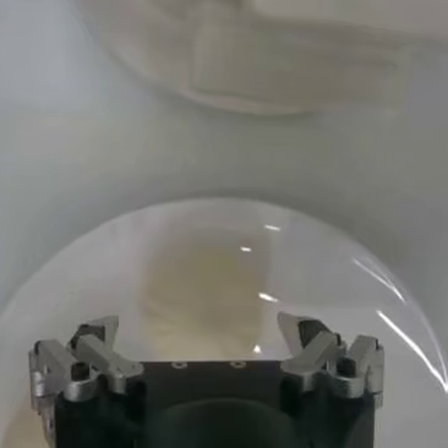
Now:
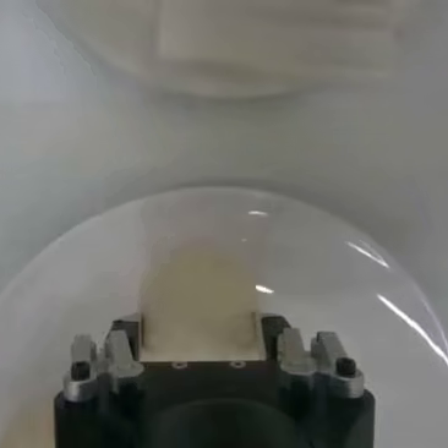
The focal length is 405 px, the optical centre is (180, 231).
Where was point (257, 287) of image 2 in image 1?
[261, 294]
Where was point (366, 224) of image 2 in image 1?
[371, 242]
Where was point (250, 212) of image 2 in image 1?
[259, 223]
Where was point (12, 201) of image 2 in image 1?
[38, 198]
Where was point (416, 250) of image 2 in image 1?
[418, 269]
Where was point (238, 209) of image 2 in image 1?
[248, 220]
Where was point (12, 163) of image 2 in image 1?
[40, 163]
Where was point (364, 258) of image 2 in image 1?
[365, 275]
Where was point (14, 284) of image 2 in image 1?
[35, 276]
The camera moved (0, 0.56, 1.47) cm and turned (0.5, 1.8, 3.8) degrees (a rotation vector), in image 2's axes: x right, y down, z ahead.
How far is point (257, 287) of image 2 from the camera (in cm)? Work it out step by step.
Match in image 1: (261, 294)
Lens distortion: small
With the camera's turn undone = (261, 294) rotated by (-0.5, -1.8, -3.8) degrees = (252, 292)
Shift in x = 252 - 257 = -5 px, too small to triangulate
Estimated depth ~ 24.1 cm
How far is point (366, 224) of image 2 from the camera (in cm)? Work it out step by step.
Match in image 1: (371, 242)
Lens distortion: small
With the camera's turn undone = (371, 242) rotated by (-0.5, -1.8, -3.8) degrees = (356, 233)
Shift in x = 356 - 366 = -10 px
Pixels from centre = 356 - 180 = 176 px
Depth = (focal length * move right - pixels from centre * move ahead) / shift = (405 * 0 - 176 * 1.47) / (-10) = (0 - 258.72) / (-10) = -258.72 / (-10) = 25.9 cm
